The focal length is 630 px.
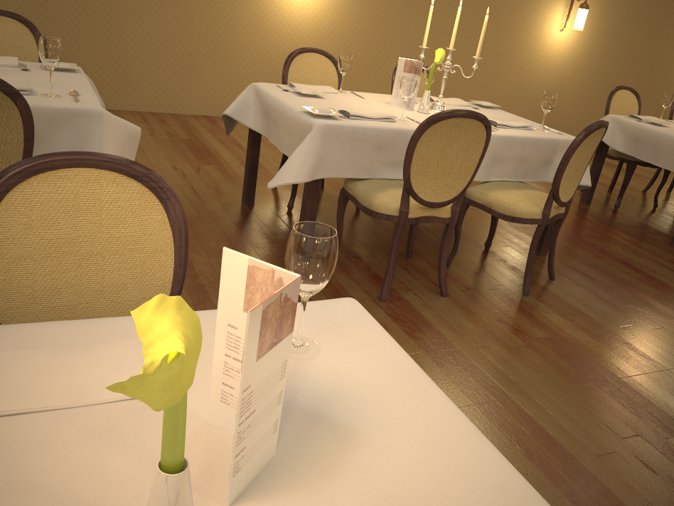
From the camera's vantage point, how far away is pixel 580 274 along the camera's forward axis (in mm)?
3796

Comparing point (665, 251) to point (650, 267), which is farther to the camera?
point (665, 251)

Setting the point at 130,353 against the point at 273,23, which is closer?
the point at 130,353

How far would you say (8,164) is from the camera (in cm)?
212

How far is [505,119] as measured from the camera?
13.0 ft

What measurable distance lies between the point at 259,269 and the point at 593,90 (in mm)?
8376

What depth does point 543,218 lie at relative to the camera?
325cm

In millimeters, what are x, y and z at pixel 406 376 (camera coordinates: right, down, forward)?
(120, 215, 1093)

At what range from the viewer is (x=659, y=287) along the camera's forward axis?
3806 mm

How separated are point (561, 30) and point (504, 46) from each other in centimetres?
82

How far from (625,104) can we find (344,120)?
11.6ft

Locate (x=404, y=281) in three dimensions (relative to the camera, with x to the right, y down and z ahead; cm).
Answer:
(35, 15, 330)

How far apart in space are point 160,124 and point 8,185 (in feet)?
14.8

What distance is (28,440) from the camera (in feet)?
2.69

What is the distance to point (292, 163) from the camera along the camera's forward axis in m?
2.89

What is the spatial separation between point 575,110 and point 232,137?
192 inches

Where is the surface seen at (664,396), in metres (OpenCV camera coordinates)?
(1.38, 0.60, 2.64)

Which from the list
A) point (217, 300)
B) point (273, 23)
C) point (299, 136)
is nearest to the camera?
point (217, 300)

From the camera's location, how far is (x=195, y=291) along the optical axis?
2.85 meters

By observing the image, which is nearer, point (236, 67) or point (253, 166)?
point (253, 166)

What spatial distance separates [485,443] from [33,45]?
3.43 meters

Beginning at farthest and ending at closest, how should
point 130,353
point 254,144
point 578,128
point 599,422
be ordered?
point 578,128
point 254,144
point 599,422
point 130,353

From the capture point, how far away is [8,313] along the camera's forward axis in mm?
1304
